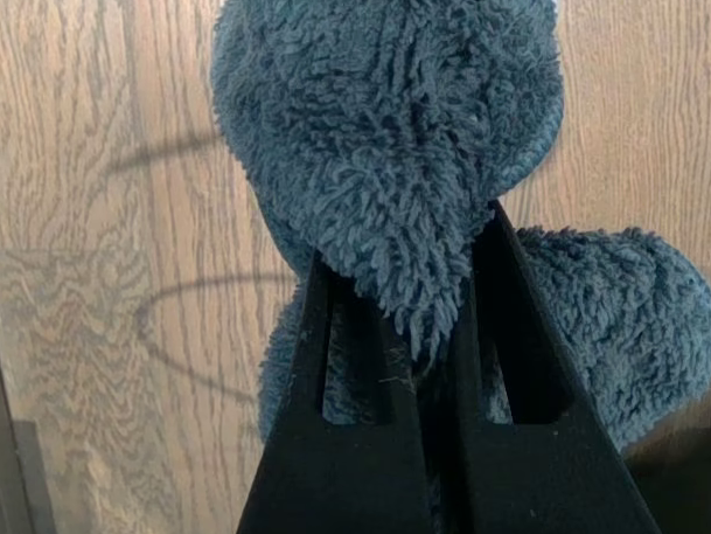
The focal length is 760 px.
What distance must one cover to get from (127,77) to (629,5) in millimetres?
303

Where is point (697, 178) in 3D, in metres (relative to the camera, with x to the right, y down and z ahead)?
(0.219, -0.057, 0.495)

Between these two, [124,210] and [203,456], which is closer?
[124,210]

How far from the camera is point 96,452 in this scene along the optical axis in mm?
588

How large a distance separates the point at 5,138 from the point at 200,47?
13.9 cm

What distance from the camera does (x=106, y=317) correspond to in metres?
0.536

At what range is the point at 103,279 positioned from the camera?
523 millimetres

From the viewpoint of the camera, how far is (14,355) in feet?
1.799

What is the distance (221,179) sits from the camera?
1.614ft

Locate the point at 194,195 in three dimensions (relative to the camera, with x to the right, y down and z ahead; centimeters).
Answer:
(-10.6, -4.6, 49.6)

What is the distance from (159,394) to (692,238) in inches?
15.33

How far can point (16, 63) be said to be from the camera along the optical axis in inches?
17.89

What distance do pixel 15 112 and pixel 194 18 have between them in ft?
0.423

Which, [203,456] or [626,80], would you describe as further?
[203,456]

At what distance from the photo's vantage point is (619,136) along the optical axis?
18.96 inches

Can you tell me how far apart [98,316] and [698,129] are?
0.417 meters

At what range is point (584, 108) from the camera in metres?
0.474

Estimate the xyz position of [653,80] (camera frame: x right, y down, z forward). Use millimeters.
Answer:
(181, -114, 466)

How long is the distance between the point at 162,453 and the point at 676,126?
432 mm

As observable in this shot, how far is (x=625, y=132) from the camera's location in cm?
48.1
